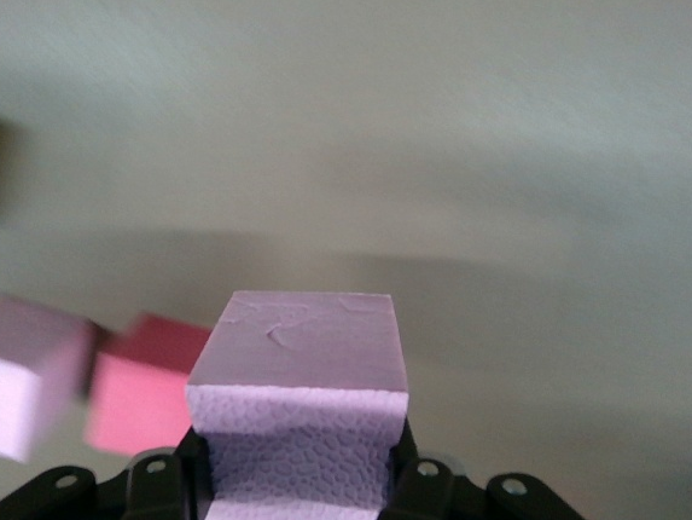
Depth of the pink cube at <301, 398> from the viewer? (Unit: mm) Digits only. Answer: 126
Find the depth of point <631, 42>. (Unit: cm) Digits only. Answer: 26.8
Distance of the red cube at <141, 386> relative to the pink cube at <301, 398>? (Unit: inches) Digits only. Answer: 6.3
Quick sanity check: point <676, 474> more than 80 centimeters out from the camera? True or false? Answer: False.
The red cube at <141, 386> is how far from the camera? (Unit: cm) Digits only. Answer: 24.8
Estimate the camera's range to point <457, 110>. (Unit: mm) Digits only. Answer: 274
